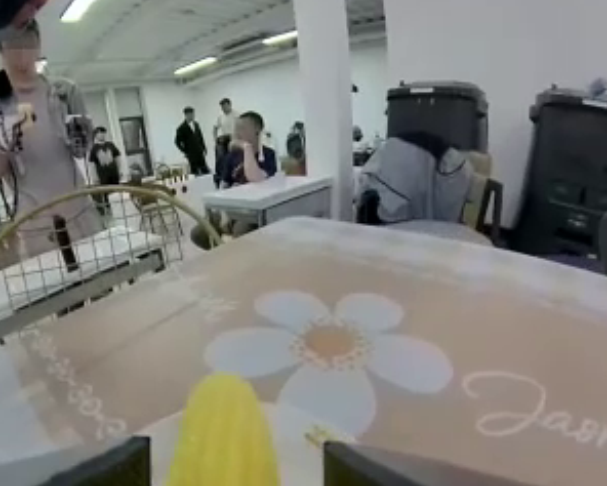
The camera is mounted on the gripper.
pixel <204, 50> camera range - 15 ft
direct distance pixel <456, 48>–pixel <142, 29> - 13 ft
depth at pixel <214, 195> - 6 ft
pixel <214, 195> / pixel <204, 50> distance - 14 ft
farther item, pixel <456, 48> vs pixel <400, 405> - pixel <456, 48>
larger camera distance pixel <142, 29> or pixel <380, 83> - pixel <380, 83>
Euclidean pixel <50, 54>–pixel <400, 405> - 18 ft
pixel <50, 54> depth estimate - 11 ft
